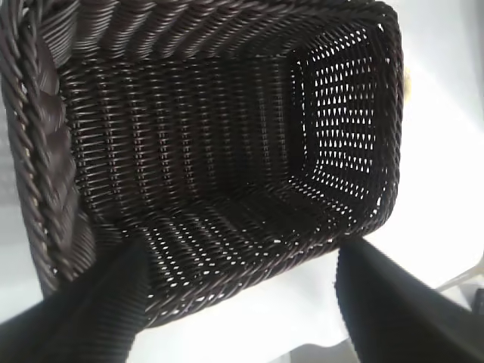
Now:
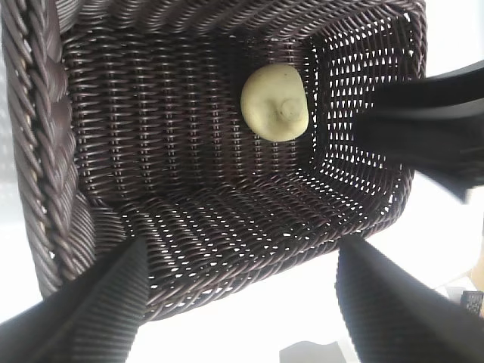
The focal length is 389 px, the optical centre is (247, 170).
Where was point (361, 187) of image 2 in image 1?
[351, 192]
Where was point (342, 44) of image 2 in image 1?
[323, 55]
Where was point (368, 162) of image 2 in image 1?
[356, 167]
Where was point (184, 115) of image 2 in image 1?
[177, 133]
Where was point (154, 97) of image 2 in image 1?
[147, 118]
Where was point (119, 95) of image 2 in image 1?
[114, 119]
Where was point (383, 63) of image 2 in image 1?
[362, 71]
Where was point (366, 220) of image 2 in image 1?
[355, 223]
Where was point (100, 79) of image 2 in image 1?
[96, 106]
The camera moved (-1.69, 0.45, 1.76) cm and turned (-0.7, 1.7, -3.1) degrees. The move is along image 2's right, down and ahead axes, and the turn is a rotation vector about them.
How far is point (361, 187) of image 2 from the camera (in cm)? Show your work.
In image 1: (351, 192)
Lens distortion: small
Without the rotation = (351, 192) rotated by (0.7, -1.7, 3.1) degrees = (337, 192)
Shift in x = 337 − 361 = -24 px
Pixels from centre = 337 − 247 = 90 px
Depth = (focal length × move right − pixels from centre × move ahead) ÷ shift = (389 × (-1.69) − 90 × 1.76) ÷ (-24) = (-657.41 − 158.4) ÷ (-24) = -815.81 ÷ (-24) = 34.0 cm
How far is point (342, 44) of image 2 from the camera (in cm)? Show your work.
In image 1: (323, 55)
Lens distortion: small
Without the rotation = (323, 55) rotated by (0.7, -1.7, 3.1) degrees = (318, 54)
Shift in x = 318 − 342 = -24 px
Pixels from centre = 318 − 247 = 71 px
Depth = (focal length × move right − pixels from centre × move ahead) ÷ shift = (389 × (-1.69) − 71 × 1.76) ÷ (-24) = (-657.41 − 124.96) ÷ (-24) = -782.37 ÷ (-24) = 32.6 cm
